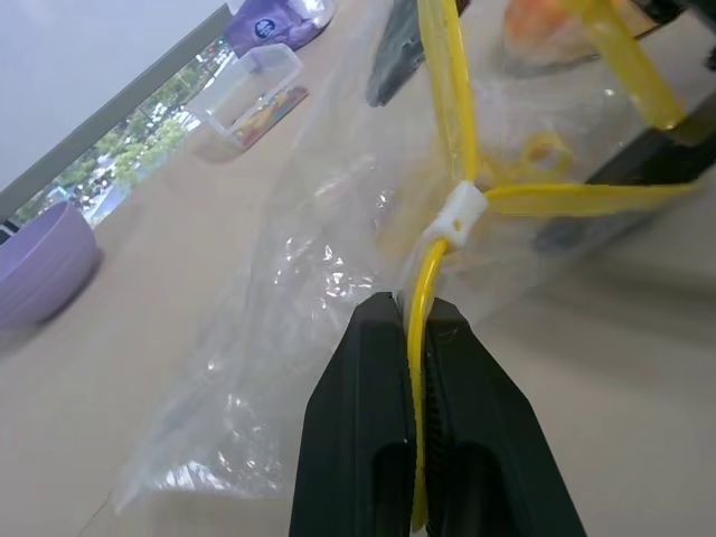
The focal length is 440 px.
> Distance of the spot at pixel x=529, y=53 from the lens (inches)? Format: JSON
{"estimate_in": 8.8}
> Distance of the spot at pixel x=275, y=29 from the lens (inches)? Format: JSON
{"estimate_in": 20.0}
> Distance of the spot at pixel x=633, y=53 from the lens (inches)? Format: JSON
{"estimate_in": 4.3}
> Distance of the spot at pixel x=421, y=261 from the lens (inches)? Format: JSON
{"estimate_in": 3.0}
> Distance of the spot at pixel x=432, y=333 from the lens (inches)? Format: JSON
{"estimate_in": 2.8}
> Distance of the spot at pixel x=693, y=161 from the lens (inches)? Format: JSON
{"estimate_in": 4.4}
